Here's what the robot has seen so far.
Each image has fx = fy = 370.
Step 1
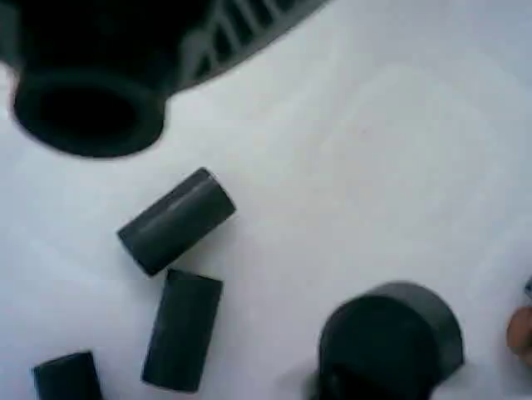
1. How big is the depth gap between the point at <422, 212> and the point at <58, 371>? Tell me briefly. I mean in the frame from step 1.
44mm, approximately.
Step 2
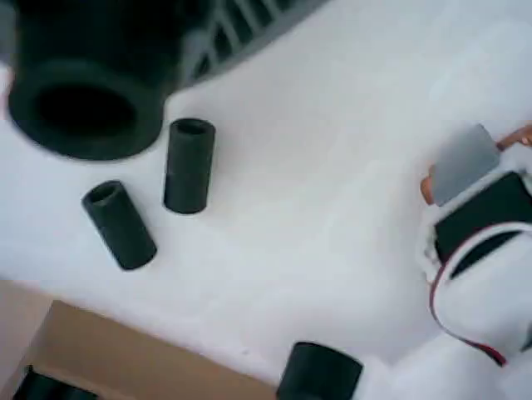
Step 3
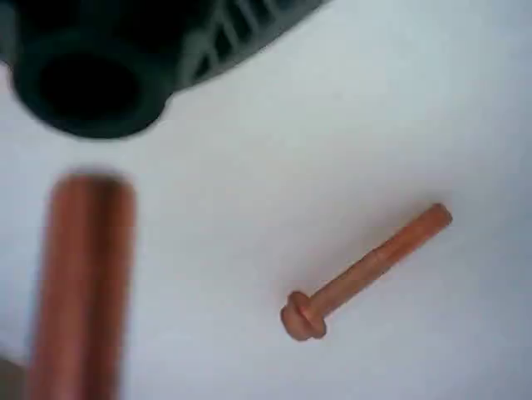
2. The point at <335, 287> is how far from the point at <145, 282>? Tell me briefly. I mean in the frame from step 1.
Roughly 140mm in a straight line.
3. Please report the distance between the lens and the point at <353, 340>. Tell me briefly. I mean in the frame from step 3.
289mm or so.
